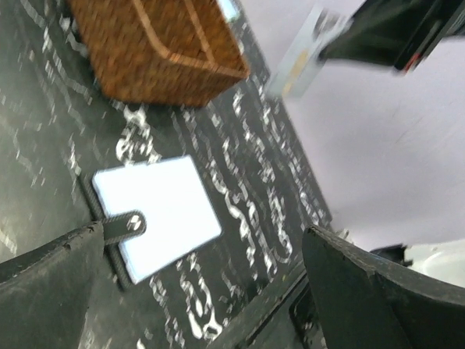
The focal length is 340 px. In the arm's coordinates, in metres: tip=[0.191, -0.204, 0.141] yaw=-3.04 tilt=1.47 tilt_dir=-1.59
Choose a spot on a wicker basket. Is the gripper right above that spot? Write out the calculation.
Wicker basket: at (165, 56)
Spot straight below the gripper: (45, 285)
Gap right in the image ≈ 0.020 m
Gap up in the image ≈ 0.191 m
Image right, in the arm's axes = (cos(yaw), sin(yaw)) = (cos(-3.04), sin(-3.04)) = (-0.995, -0.101)
Image up, in the arm's axes = (-sin(yaw), cos(yaw)) = (0.101, -0.995)
Move = gap right × image right + gap up × image up = 0.020 × (-0.995, -0.101) + 0.191 × (0.101, -0.995) = (-0.001, -0.192) m
Target = tip + move = (0.191, -0.204) + (-0.001, -0.192) = (0.190, -0.396) m
Length of the move = √((-0.001)² + (-0.192)²) = 0.192 m
Lined up (within 0.02 m)? 0.192 ≥ 0.02, so no
